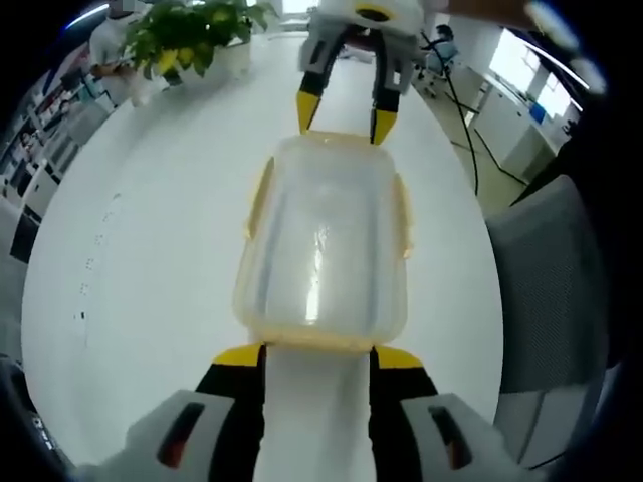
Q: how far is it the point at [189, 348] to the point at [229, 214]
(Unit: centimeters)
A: about 15.2 cm
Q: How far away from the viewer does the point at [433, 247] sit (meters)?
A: about 0.223 m
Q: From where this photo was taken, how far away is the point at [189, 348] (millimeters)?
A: about 162 mm
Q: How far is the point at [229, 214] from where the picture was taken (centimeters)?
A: about 22.4 cm
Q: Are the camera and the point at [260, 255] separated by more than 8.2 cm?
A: yes
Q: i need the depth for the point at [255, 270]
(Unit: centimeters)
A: about 19.6 cm
